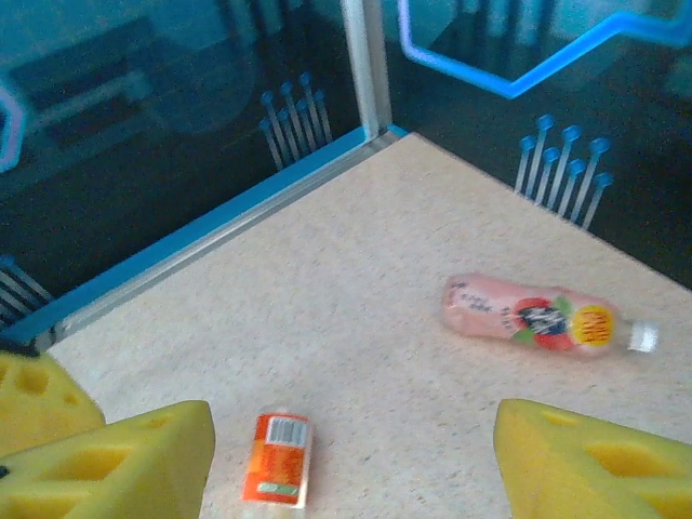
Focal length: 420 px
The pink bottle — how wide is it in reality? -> Just about 6.6 cm.
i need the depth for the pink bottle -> It's 43.6 cm away.
